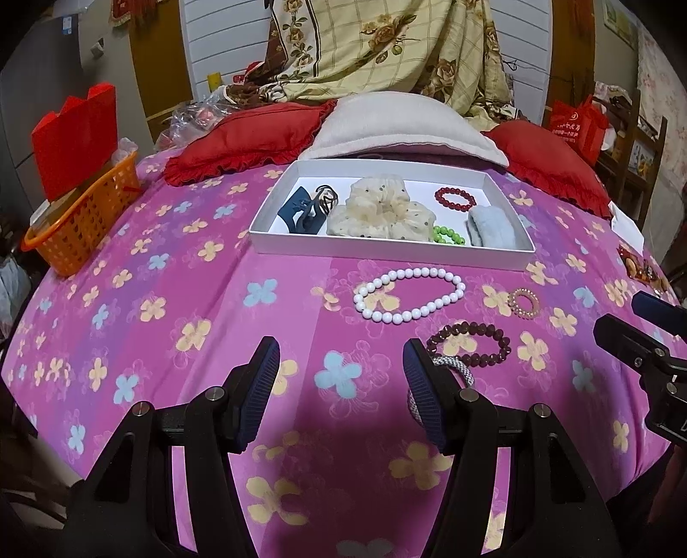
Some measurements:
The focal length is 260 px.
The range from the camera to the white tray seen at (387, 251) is 27.8 centimeters.
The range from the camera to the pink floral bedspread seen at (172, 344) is 22.6 centimeters.
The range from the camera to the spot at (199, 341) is 22.7 centimeters.
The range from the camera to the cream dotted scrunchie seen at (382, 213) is 30.5 centimeters.
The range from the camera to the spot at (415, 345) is 11.0 centimeters.
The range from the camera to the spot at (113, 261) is 32.5 centimeters.
